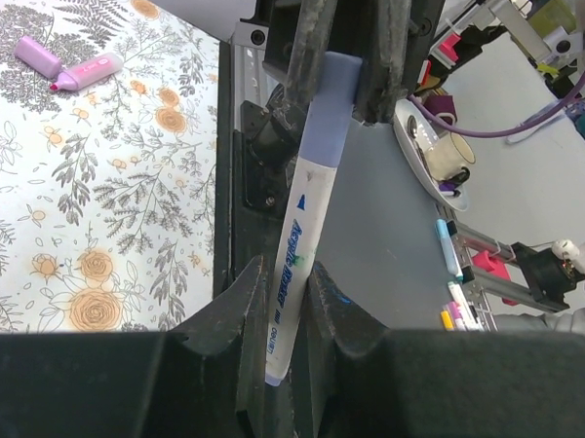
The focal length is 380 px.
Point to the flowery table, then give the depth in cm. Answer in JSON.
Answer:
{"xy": [84, 225], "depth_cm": 34.6}

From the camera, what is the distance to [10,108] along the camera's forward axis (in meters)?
0.357

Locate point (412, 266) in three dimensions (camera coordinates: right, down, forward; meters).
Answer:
(0.207, 0.081, 0.658)

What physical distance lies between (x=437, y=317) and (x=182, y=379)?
2.148 feet

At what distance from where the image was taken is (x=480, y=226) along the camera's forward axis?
7.565ft

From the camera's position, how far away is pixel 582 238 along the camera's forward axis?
1.909m

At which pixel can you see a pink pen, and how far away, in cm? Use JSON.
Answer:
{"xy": [91, 71], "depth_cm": 42.1}

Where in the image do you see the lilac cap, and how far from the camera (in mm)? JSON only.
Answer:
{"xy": [339, 79], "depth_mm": 83}

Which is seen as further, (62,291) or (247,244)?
(247,244)

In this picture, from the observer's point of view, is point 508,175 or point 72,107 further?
point 508,175

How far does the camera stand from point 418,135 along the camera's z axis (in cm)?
93.2

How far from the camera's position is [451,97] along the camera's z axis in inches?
105.29

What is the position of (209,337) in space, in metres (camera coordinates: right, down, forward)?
(-0.016, 0.022, 0.072)

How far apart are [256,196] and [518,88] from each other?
2613 millimetres

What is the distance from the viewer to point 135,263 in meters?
0.358

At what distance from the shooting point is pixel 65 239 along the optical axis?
1.083 ft

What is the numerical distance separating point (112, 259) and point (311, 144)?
0.302m

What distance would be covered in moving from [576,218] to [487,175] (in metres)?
0.555

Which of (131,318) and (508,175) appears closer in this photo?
(131,318)

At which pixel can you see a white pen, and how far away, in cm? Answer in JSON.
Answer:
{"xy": [300, 215], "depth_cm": 11.4}

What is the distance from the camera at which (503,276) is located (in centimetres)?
85.5
